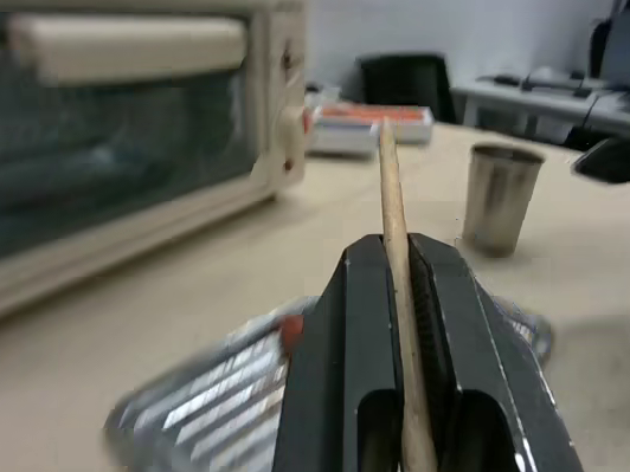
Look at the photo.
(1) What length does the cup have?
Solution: Judging from the image, the cup is about 0.096 metres long.
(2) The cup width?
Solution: The width across the cup works out to 0.051 metres.
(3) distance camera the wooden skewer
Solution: From the lens, the wooden skewer is about 0.065 metres away.
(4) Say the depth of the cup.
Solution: From the lens, the cup is about 0.377 metres away.
